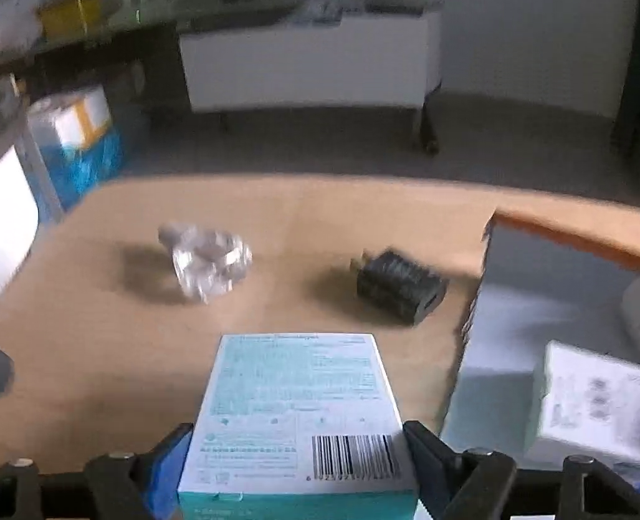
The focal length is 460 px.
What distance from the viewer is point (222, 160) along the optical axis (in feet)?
4.120

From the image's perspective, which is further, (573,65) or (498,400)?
(573,65)

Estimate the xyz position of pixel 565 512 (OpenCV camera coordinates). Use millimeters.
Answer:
(42, 41, 62)

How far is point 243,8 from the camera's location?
1.034 m

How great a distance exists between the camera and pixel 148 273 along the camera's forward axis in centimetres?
31.3

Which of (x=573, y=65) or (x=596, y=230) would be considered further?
(x=573, y=65)

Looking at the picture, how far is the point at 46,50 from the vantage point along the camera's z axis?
1.126 m

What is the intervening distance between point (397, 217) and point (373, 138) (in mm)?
1014

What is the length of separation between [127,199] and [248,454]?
1.128ft

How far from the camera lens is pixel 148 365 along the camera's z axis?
0.247 m

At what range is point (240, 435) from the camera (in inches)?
4.56

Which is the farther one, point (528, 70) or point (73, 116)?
point (528, 70)

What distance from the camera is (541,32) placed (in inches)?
48.20

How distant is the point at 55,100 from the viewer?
1.121m

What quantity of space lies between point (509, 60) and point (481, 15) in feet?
0.575

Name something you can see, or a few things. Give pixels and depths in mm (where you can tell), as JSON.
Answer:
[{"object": "clear glass bottle", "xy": [210, 263]}, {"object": "black adapter", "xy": [401, 284], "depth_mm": 258}, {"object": "open orange-rimmed box", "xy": [575, 238], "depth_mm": 247}]

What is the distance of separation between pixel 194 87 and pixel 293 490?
3.686 feet

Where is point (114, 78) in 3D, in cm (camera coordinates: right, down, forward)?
(-61.2, -57.4, 126.0)
